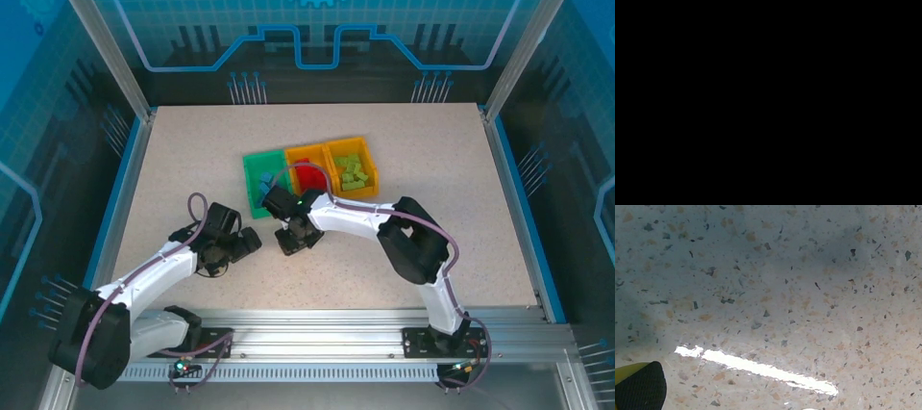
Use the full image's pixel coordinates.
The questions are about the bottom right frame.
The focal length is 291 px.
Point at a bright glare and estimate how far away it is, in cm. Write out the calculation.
Location: (755, 366)
Edge pixels: (677, 347), (838, 391)
Size in the image = √((838 - 677)² + (391 - 347)²) = 167 px
Real size ≈ 7.4 cm
Depth = focal length × real size / size in the image = 291 × 7.4 / 167 = 12.9 cm
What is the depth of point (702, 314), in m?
0.109
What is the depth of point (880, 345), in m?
0.137
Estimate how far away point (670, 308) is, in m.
0.105
